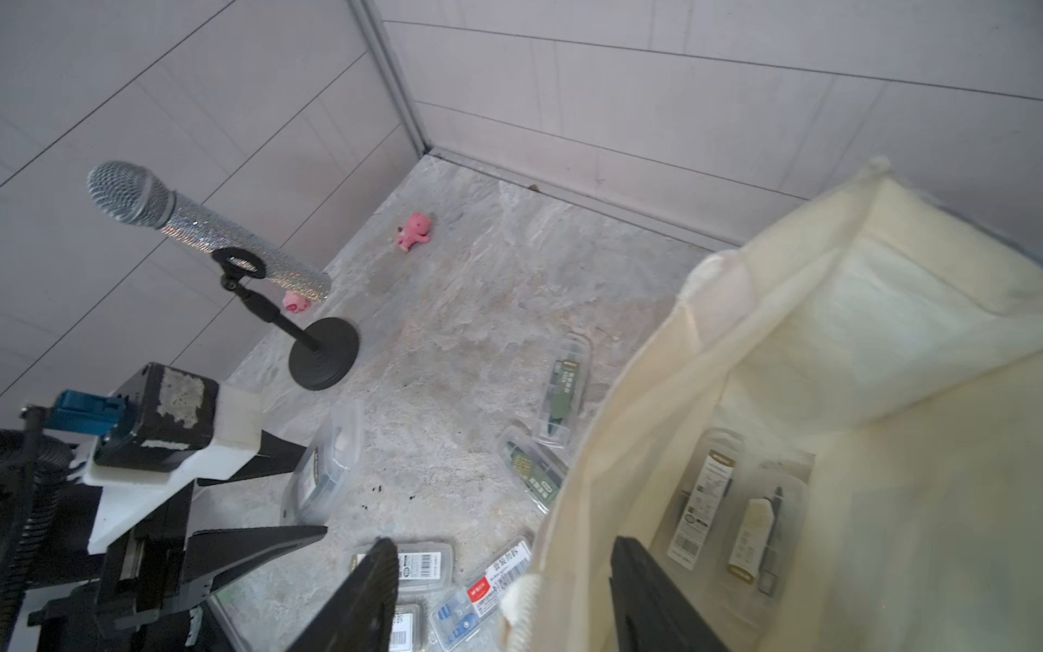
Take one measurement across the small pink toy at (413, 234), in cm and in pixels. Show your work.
Real span ≈ 6.6 cm
Edges: (401, 247), (429, 219)
Span in pixels = √((429 - 401)² + (247 - 219)²) = 40 px
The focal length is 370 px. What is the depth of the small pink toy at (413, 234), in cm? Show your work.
Distance from the camera = focal length · real span / span in pixels = 370 · 6.6 / 40 = 61.0 cm
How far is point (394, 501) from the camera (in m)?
0.46
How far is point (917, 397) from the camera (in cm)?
25.3
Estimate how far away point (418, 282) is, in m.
0.61
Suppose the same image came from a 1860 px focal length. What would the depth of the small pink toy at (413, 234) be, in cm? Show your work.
Distance from the camera = focal length · real span / span in pixels = 1860 · 6.6 / 40 = 306.9 cm
